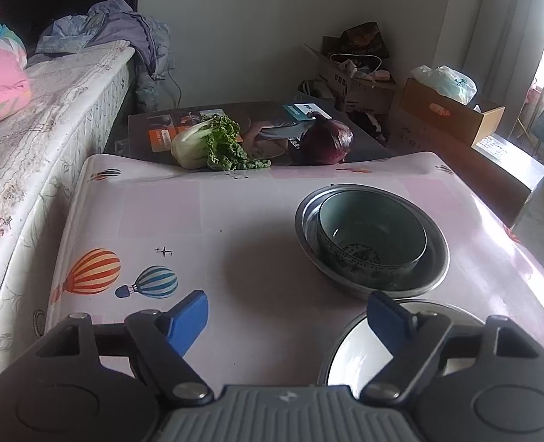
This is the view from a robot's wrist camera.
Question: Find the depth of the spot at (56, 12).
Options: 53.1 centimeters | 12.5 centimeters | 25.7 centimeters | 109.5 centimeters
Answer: 109.5 centimeters

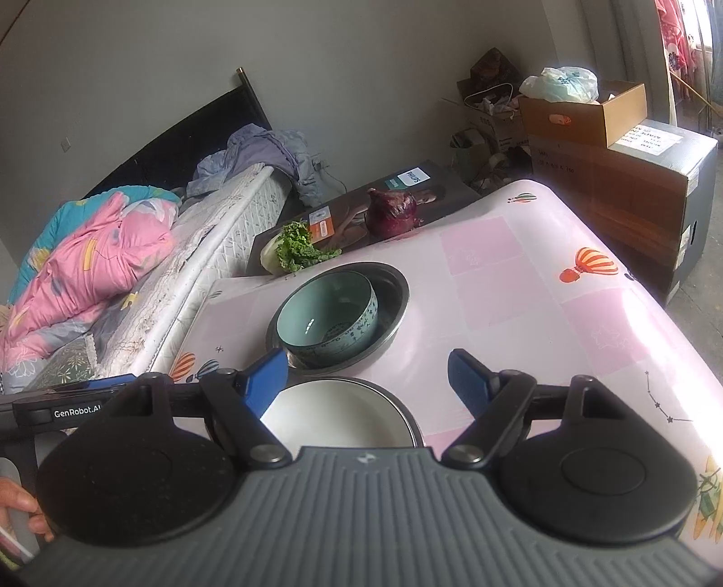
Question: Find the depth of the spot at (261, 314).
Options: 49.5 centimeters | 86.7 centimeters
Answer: 49.5 centimeters

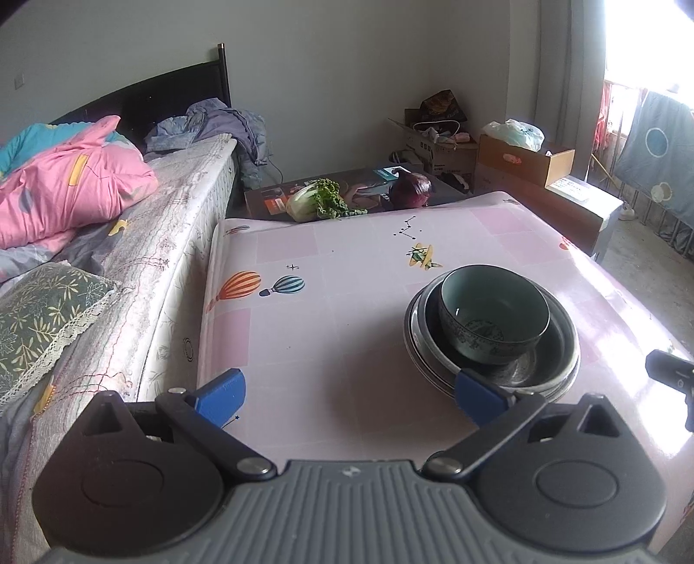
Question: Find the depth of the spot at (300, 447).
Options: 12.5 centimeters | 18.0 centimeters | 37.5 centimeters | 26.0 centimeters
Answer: 26.0 centimeters

